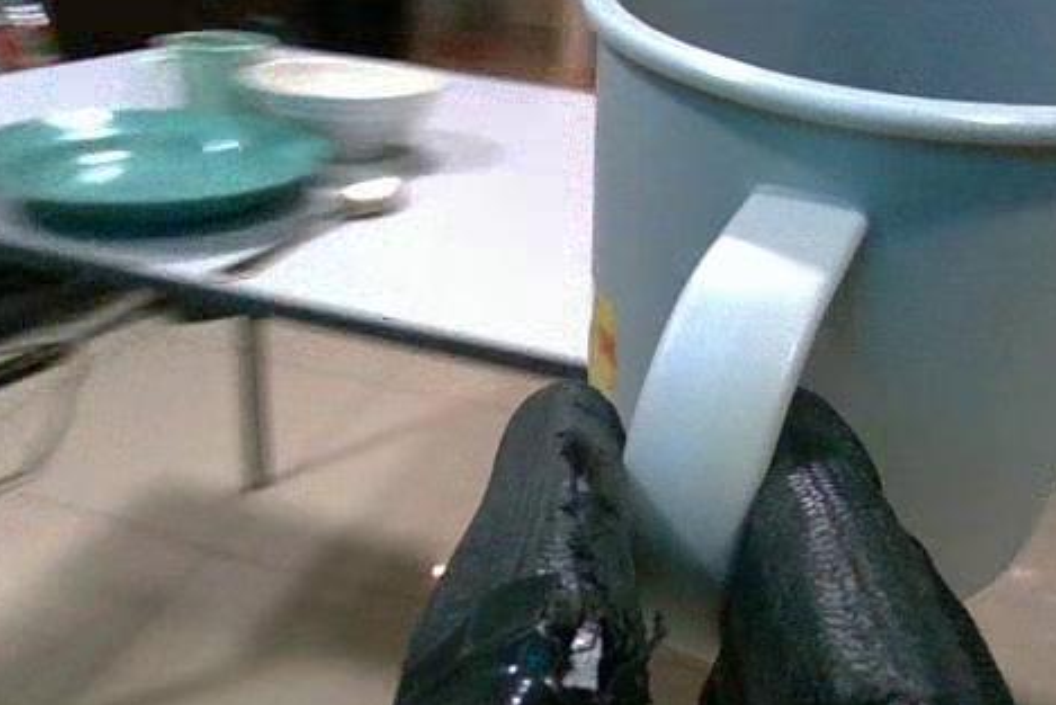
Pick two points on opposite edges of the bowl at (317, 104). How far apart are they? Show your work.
Physical size ≈ 13.3 cm
Edge pixels: (248, 98), (423, 115)
Size in the image = sqrt((423 - 248)^2 + (115 - 98)^2) = 176 px
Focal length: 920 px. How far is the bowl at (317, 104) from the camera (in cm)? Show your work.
Distance = focal length * physical size / size in the image = 920 * 13.3 / 176 = 69.5 cm
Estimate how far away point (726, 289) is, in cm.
7.5
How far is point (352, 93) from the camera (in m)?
0.792
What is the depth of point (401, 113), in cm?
71.5
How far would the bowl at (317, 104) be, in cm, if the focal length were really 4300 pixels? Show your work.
Distance = focal length * physical size / size in the image = 4300 * 13.3 / 176 = 324.9 cm
